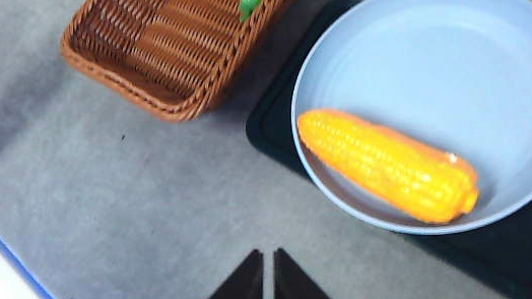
**Question:** Starting from the centre of the picture, which direction leads away from the yellow-orange corn, right or left?
**Answer:** left

**Question:** Is the black tray seen at (527, 255)'s pixel x-coordinate less than half the image width?
**Answer:** no

**Question:** If the hand sits mid-frame, which side of it, right or left, has more room to spare because of the light-blue plate seen at (455, 62)?
**Answer:** left

**Question:** After a quarter turn to the right, which edge would the brown wicker basket seen at (169, 49) be closer to, the bottom or top?
**Answer:** top

